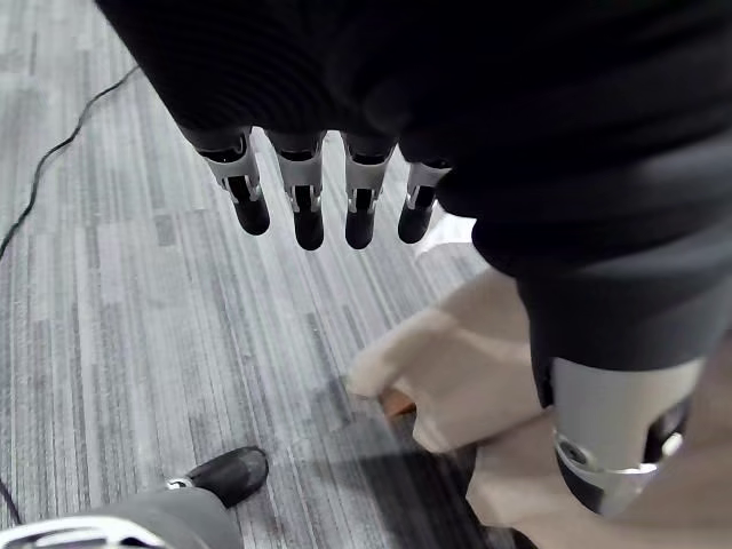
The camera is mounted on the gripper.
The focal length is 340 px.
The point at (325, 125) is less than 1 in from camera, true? No.
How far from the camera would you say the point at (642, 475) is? 8.1 cm.
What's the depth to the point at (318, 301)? 64.4 cm.
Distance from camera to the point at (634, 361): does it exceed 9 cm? No.
